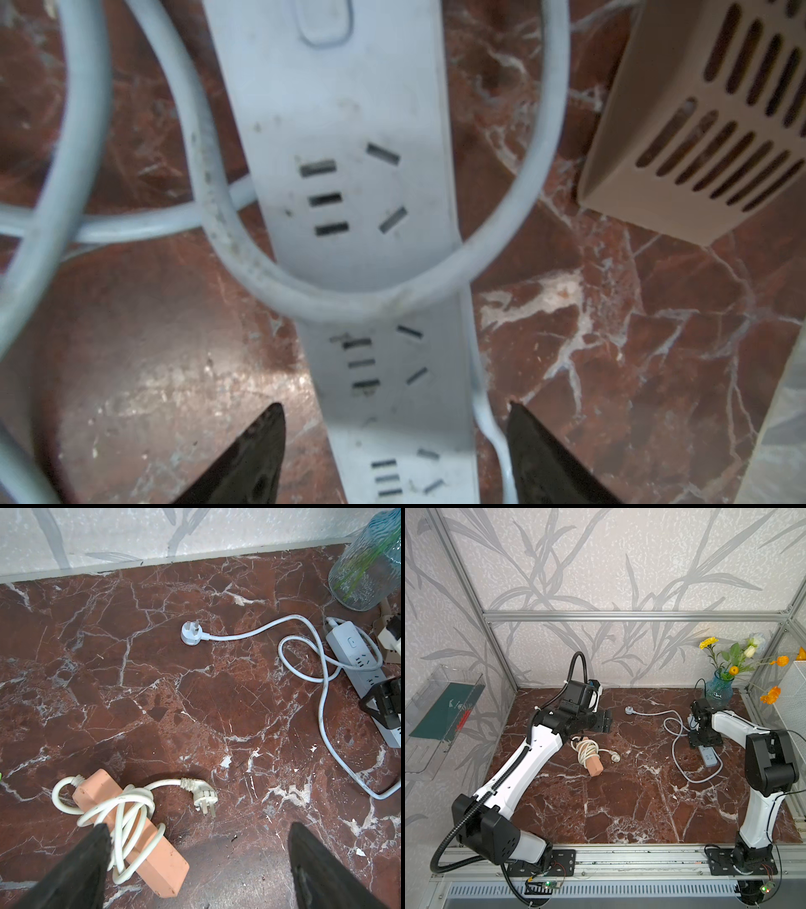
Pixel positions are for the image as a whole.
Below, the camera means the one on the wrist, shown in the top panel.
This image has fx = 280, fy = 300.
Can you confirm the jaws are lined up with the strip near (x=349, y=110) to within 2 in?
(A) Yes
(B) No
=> B
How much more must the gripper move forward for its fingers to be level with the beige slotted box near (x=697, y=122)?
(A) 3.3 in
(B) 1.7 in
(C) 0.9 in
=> B
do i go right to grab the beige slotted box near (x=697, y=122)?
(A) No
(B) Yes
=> B
